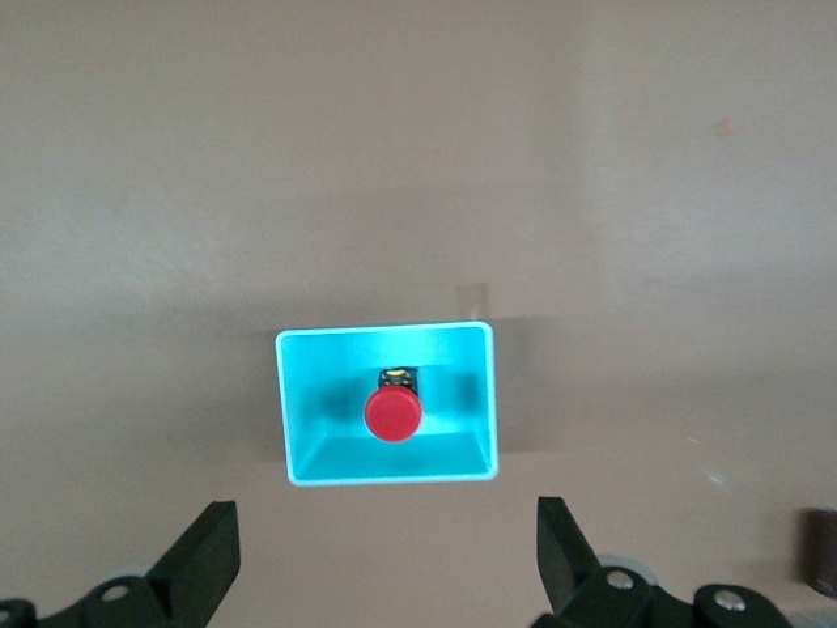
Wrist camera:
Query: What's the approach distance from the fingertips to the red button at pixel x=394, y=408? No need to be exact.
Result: 17 centimetres.
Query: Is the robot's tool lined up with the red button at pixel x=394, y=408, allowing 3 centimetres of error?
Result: Yes.
